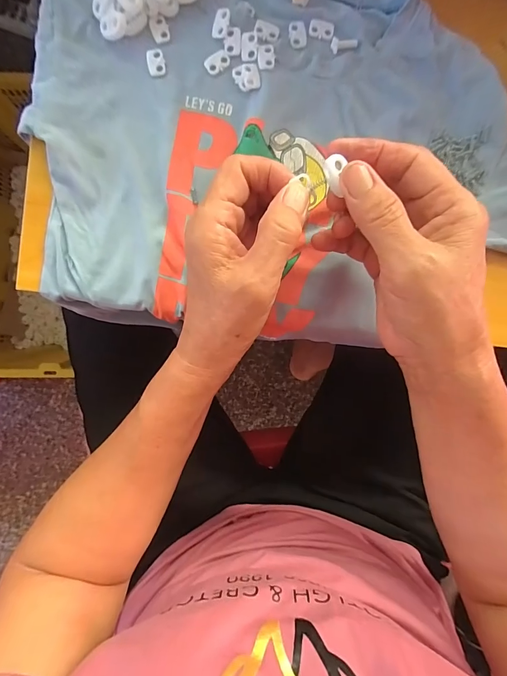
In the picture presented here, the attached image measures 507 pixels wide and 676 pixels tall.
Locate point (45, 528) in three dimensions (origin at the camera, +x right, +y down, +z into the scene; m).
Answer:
(-0.154, 0.140, 0.251)

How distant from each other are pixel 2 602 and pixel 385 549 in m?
0.330

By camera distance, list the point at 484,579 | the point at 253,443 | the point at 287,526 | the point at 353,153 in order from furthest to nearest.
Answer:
the point at 253,443
the point at 287,526
the point at 484,579
the point at 353,153

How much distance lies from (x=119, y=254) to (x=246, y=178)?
119 millimetres

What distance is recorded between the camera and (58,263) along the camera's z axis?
0.830 feet

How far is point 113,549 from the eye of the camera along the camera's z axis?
0.245m

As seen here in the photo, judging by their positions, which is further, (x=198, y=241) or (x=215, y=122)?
(x=215, y=122)

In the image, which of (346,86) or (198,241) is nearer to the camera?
(198,241)

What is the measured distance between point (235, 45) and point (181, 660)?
1.325 ft

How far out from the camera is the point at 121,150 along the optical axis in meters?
0.255

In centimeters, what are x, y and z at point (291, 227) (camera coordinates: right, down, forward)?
(2.0, -5.9, 18.2)

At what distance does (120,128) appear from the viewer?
25.4cm

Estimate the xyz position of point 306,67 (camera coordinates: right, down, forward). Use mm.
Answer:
(40, -202, 255)

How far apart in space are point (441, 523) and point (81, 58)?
449 mm

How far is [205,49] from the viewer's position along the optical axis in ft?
0.836

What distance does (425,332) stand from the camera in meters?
0.181

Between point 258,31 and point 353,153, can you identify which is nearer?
point 353,153

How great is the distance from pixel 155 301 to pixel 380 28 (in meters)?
0.265

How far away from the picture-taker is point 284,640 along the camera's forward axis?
0.651 ft

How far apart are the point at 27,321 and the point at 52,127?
64.1 cm

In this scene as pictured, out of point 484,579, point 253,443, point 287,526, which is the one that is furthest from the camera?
point 253,443

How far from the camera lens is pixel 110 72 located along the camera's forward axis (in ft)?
0.827

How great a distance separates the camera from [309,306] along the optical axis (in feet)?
0.868
